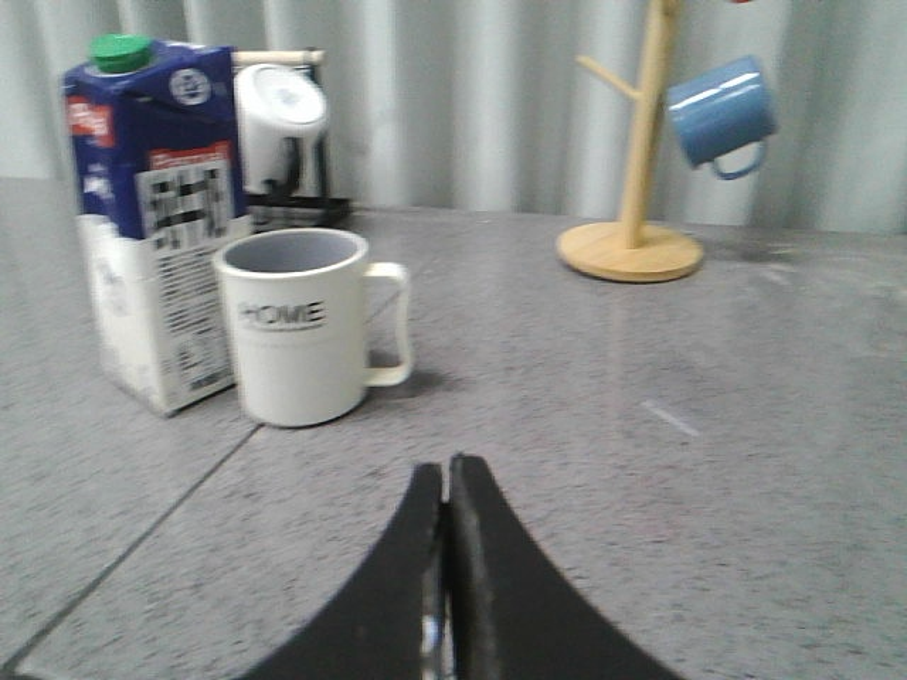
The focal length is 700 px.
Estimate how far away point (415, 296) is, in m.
0.578
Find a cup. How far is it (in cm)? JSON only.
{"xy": [291, 282], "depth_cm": 36.3}
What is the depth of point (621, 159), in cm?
73.7
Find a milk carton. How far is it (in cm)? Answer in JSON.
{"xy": [149, 105], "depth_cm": 35.2}
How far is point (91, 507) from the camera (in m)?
0.347
